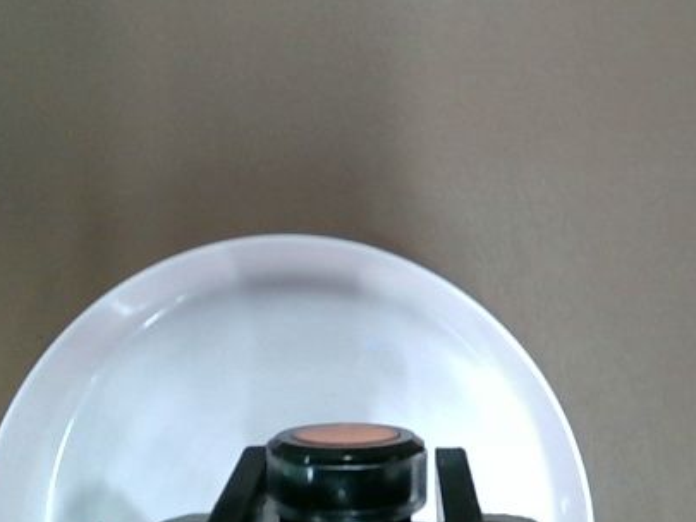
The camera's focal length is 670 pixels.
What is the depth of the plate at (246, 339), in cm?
20.1
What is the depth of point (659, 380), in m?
0.217
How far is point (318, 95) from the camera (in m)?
0.224
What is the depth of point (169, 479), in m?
0.205
